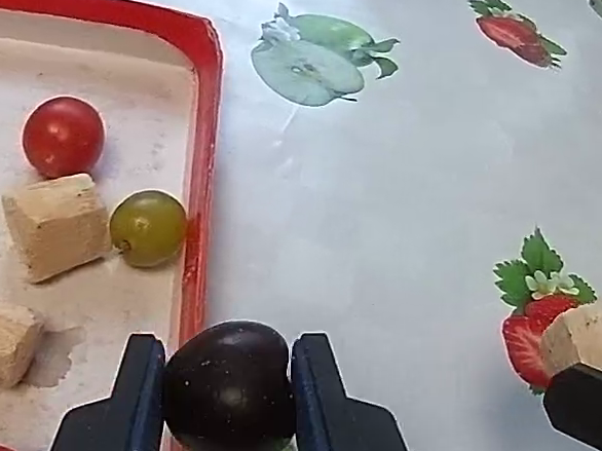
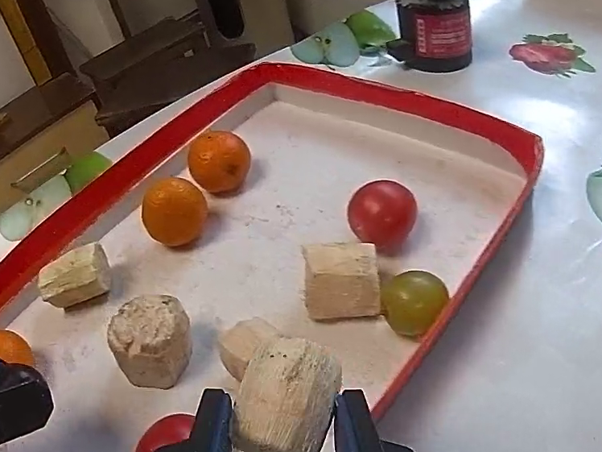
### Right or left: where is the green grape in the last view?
right

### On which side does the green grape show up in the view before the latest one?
left

